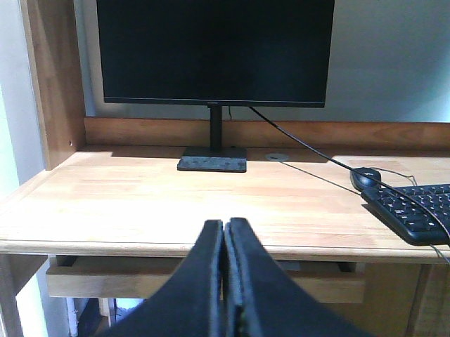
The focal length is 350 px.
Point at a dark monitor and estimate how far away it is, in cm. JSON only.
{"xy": [214, 49], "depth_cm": 80.6}
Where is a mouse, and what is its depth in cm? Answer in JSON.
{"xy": [365, 177], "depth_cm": 75.9}
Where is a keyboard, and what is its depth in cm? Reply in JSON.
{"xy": [415, 211], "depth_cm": 61.1}
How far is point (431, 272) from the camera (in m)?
0.607
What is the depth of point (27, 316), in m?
0.939
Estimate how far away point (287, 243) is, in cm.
55.9
